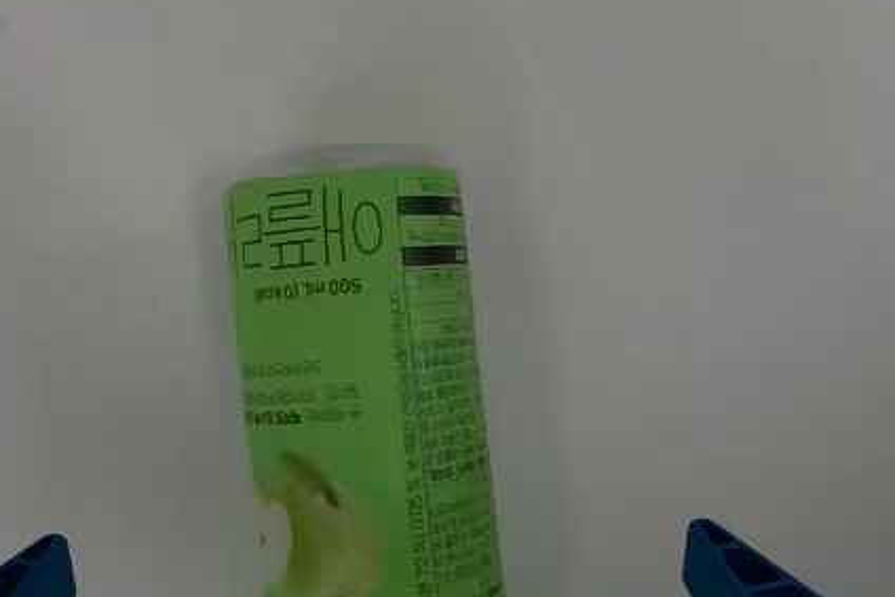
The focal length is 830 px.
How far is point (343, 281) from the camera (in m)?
0.19
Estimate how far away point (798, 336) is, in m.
0.25
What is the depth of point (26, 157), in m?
0.25
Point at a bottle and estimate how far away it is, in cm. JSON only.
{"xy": [366, 422], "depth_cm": 19.2}
